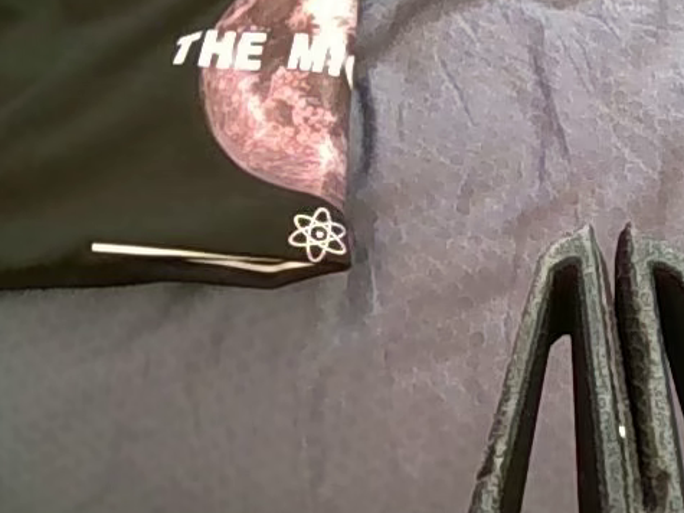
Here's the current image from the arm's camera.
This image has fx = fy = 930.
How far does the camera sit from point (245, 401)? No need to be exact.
Roughly 34 centimetres from the viewpoint.

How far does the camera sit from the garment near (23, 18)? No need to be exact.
Roughly 42 centimetres from the viewpoint.

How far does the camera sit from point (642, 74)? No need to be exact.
Roughly 36 centimetres from the viewpoint.

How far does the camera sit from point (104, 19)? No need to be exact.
Roughly 42 centimetres from the viewpoint.

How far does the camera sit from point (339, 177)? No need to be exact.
Roughly 35 centimetres from the viewpoint.

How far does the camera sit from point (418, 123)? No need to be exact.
Roughly 38 centimetres from the viewpoint.

